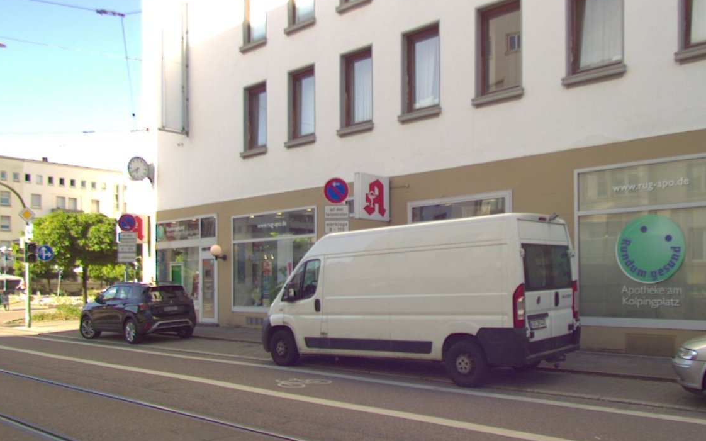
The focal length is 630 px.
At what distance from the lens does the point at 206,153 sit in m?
21.2

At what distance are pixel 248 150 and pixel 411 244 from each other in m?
11.0

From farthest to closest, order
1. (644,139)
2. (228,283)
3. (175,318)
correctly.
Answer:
(228,283) > (175,318) > (644,139)

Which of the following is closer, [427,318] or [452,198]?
[427,318]

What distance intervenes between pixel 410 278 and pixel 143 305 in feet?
30.3

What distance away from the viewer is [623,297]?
11504 mm

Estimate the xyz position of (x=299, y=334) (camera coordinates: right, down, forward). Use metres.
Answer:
(-0.96, 2.03, 11.32)

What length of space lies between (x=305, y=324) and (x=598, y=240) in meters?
5.78

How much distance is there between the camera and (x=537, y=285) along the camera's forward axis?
8710 mm

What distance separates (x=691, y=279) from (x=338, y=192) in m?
7.46

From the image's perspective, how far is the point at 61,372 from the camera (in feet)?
37.3

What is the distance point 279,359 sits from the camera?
38.4 feet

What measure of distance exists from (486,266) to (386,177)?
699 centimetres

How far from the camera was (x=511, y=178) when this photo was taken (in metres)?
13.2

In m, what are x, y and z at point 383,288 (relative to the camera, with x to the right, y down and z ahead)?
(0.50, 1.07, 10.06)

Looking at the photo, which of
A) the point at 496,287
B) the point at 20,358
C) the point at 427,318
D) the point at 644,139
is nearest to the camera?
the point at 496,287

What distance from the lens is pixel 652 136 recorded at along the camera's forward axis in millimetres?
11324

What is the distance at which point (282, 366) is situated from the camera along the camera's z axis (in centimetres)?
1158

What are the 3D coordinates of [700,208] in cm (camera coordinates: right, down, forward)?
(601, -20, 1069)

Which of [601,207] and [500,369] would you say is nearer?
[500,369]

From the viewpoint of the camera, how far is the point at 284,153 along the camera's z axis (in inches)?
723

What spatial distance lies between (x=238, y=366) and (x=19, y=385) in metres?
3.74

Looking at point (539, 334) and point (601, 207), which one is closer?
point (539, 334)
